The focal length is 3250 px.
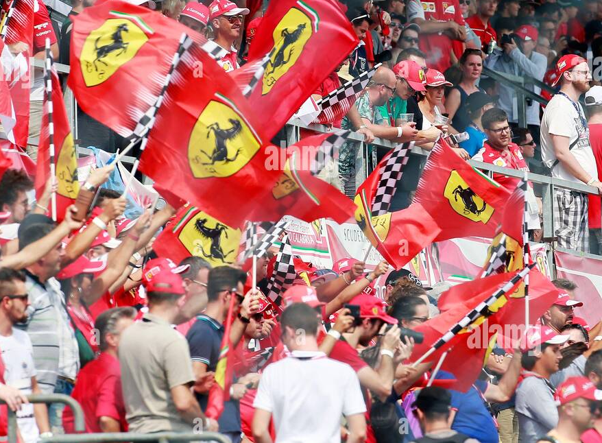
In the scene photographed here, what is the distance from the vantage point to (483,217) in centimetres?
1437

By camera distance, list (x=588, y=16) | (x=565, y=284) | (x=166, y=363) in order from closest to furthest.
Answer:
(x=166, y=363), (x=565, y=284), (x=588, y=16)

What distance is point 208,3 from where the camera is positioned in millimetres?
17630

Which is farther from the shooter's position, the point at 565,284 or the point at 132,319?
the point at 565,284

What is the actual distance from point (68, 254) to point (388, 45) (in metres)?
7.72

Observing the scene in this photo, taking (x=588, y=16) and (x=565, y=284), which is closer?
(x=565, y=284)

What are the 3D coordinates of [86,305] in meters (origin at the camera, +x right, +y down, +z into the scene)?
(-0.79, 0.31, 12.07)

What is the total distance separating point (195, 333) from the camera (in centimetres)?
1134

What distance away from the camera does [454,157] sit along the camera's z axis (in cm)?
1434

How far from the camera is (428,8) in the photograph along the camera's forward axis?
20113 millimetres

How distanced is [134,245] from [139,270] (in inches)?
32.3

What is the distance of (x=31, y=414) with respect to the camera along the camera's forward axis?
10.5 m

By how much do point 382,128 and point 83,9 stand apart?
6.22 ft

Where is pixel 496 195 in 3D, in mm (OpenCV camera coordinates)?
(864, -117, 14351)

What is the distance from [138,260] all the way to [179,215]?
0.83 feet

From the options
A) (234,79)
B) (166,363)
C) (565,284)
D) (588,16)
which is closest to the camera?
(166,363)

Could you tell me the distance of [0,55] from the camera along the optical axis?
520 inches

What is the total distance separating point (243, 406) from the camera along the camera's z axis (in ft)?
39.0

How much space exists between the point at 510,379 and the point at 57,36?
10.5ft

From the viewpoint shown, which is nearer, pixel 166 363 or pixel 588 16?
pixel 166 363

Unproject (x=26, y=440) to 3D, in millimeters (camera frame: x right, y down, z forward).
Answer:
(-880, 702, 10421)

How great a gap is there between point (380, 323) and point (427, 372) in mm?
448

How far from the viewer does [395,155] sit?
14287 mm
